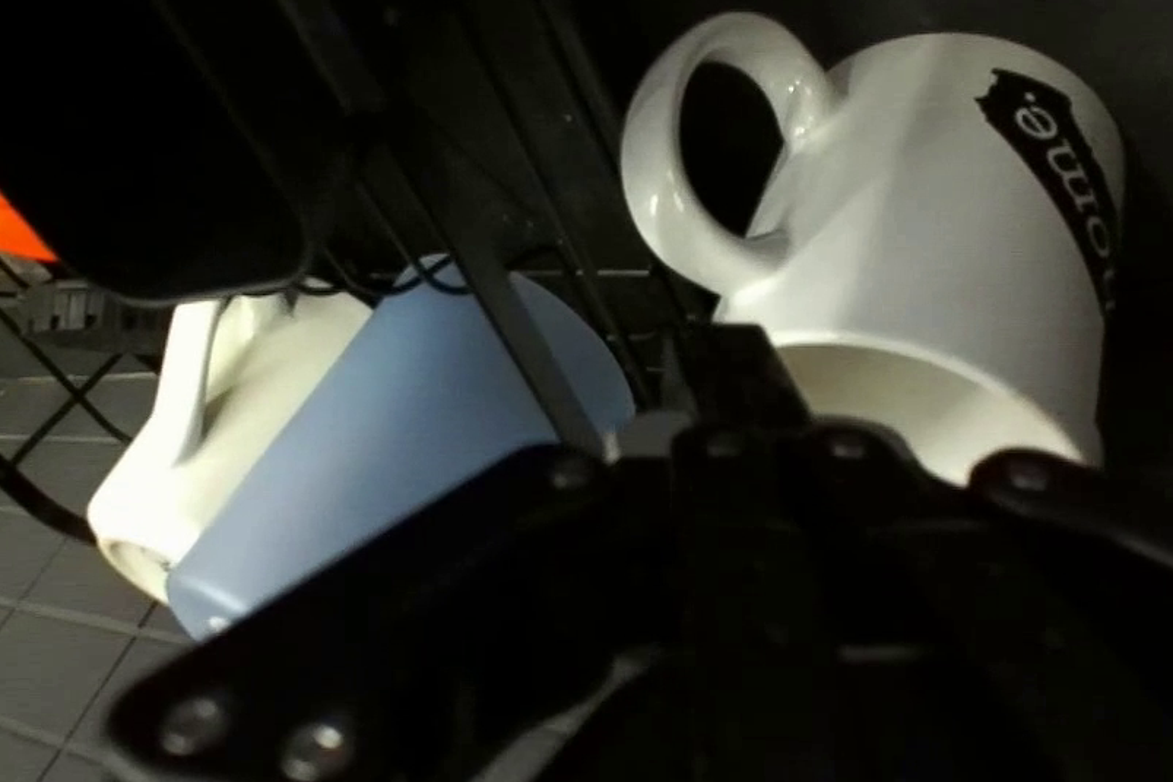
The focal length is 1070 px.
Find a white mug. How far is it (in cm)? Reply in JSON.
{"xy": [918, 268], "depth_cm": 21.0}
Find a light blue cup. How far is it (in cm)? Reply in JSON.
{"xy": [418, 410], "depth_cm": 30.0}
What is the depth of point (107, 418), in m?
0.503
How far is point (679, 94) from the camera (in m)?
0.237
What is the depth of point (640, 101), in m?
0.239
